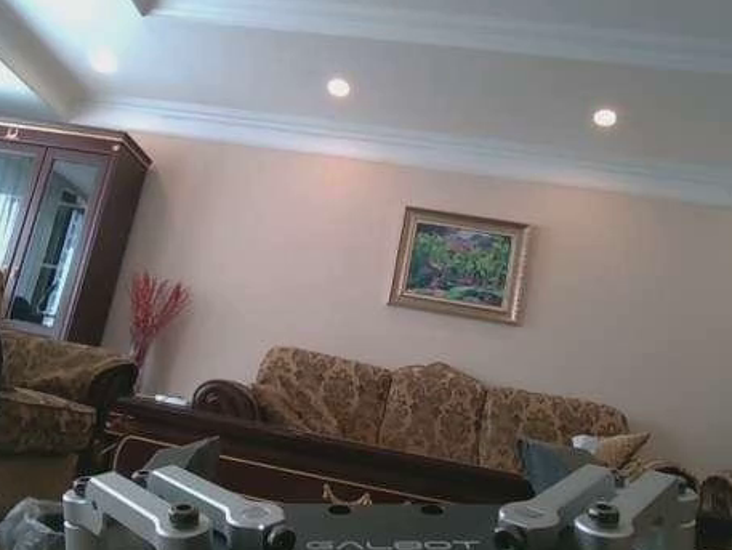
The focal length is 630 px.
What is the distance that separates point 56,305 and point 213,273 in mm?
936

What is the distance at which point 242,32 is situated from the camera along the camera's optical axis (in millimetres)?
3345

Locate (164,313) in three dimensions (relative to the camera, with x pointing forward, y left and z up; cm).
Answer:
(377.6, 123.6, -23.5)

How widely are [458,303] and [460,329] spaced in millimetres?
155

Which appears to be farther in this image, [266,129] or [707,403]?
[266,129]

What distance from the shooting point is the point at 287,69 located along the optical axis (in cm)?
361.4

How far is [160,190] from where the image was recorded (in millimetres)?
4100

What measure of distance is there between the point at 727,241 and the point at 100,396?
351.3cm

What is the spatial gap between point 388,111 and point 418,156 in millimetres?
350

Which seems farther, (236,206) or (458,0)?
(236,206)

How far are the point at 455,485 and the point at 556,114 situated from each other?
8.542ft

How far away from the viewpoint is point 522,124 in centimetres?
375.8

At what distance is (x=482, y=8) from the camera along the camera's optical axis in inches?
119.23

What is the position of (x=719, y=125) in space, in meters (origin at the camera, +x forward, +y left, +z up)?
(3.422, -1.879, 0.791)

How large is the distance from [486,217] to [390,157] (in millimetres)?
721

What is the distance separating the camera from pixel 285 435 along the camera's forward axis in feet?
5.30

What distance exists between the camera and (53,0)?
10.951ft

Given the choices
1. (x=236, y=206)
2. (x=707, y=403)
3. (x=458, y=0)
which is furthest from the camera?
(x=236, y=206)

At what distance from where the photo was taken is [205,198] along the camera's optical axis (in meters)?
4.06

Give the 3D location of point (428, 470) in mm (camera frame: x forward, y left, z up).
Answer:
(1585, -159, -500)

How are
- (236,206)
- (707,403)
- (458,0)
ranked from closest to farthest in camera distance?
(458,0), (707,403), (236,206)

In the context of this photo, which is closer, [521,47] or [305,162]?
[521,47]

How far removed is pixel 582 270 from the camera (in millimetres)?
3766
